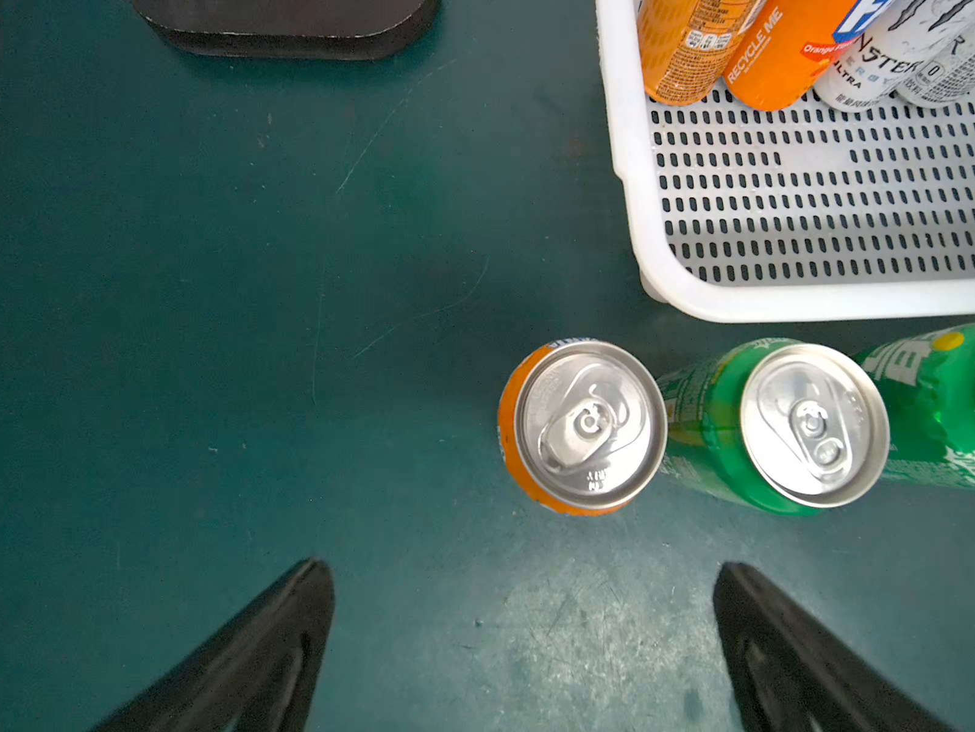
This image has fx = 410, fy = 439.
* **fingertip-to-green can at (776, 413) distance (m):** 0.109
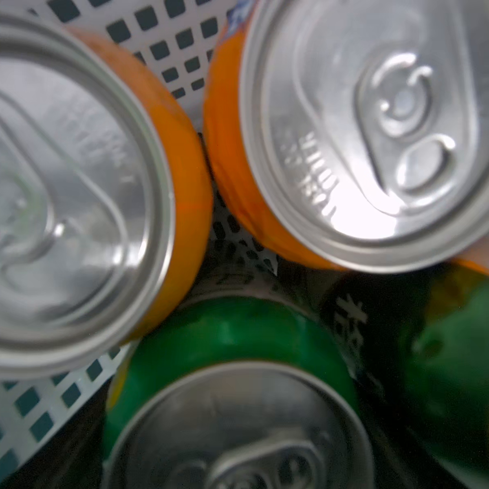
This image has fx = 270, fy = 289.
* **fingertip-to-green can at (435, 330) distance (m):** 0.065
